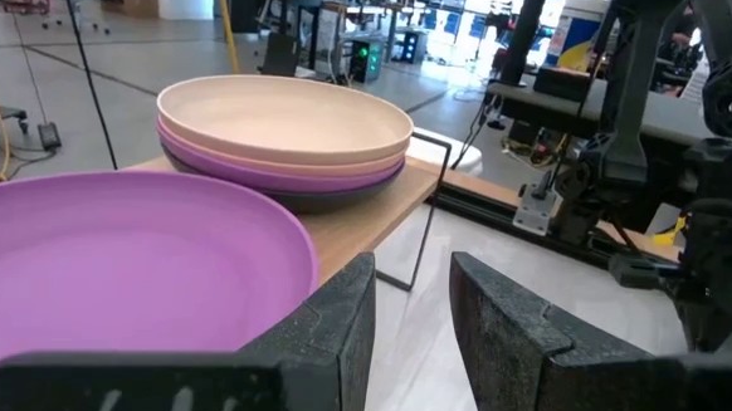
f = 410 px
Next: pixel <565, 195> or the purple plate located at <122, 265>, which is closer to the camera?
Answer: the purple plate located at <122, 265>
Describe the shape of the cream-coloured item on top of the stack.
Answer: It is round and shallow, with a raised rim.
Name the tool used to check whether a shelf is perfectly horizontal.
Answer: A spirit level
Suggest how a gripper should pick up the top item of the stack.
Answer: Pinch its rim gently and lift
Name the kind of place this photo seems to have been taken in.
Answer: A robotics lab or workshop
